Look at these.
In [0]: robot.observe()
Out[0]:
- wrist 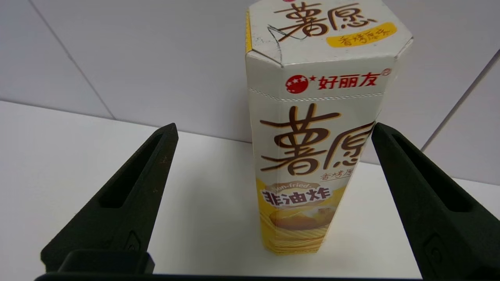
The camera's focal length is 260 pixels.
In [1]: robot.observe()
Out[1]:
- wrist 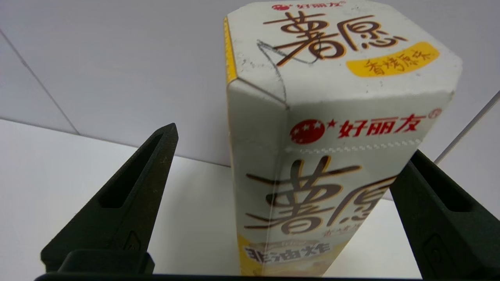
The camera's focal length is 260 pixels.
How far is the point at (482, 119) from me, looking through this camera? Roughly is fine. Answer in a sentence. The camera's distance to the point at (482, 119) comes out to 18 cm.
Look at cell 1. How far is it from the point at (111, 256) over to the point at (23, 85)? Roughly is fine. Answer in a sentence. From the point at (111, 256) to the point at (23, 85) it is 32 cm.
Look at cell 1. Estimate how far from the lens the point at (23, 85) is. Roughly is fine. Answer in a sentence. The image puts the point at (23, 85) at a depth of 27 cm.
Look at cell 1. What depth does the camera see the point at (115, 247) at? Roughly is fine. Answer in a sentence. The depth at the point at (115, 247) is 7 cm.
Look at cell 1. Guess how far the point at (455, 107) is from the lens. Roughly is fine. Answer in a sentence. The image puts the point at (455, 107) at a depth of 17 cm.
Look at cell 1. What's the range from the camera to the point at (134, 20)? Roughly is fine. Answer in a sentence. The point at (134, 20) has a depth from the camera of 18 cm.
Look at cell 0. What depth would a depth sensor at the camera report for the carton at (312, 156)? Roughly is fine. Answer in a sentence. The range from the camera to the carton at (312, 156) is 12 cm.
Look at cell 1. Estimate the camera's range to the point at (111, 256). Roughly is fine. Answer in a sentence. Along the camera's viewing axis, the point at (111, 256) is 6 cm out.
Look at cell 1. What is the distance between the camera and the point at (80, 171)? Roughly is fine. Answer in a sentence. The camera sees the point at (80, 171) at a depth of 30 cm.
